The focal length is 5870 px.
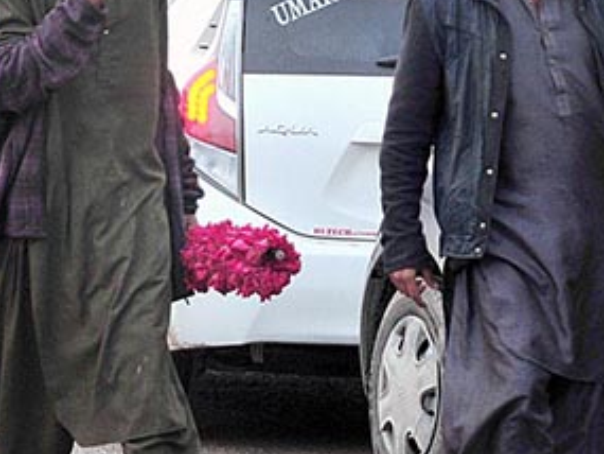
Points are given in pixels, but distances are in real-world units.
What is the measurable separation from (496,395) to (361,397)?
334 inches

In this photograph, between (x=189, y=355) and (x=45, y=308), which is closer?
(x=45, y=308)

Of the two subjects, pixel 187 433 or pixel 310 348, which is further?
pixel 310 348

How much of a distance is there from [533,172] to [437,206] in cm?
32

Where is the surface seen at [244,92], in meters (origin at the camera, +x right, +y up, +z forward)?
(-0.18, 0.42, 18.17)

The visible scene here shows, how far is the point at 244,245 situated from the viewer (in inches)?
633

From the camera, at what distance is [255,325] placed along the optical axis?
18.1 meters

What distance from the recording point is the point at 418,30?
536 inches

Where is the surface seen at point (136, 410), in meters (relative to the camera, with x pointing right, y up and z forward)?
(-0.39, -0.43, 13.84)

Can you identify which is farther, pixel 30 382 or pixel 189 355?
pixel 189 355

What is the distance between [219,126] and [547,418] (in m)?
4.97

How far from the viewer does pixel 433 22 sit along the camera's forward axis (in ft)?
44.5

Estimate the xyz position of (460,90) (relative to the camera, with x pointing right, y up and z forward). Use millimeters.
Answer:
(363, 312, 13410)

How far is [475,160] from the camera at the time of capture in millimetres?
13346

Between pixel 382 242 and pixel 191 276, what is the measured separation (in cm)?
127

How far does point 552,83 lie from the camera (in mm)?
13385

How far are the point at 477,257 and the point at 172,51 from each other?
5.33 m

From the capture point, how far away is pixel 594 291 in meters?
13.4

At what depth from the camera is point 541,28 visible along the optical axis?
13472mm

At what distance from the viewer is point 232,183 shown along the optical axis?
18.1 meters

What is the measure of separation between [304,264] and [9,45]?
4071mm
